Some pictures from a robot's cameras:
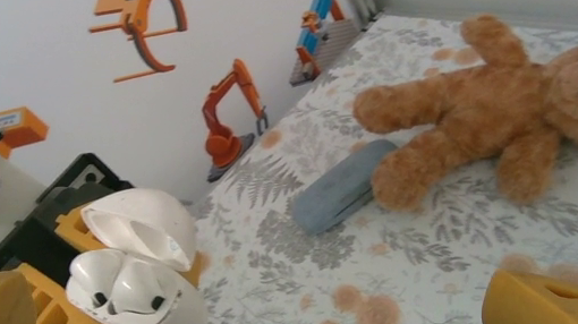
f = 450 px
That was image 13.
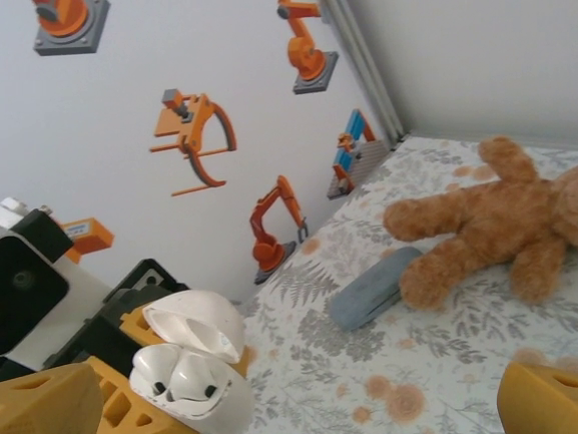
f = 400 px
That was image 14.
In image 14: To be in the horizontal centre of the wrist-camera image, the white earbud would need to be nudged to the right.
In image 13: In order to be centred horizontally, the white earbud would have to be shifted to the right.
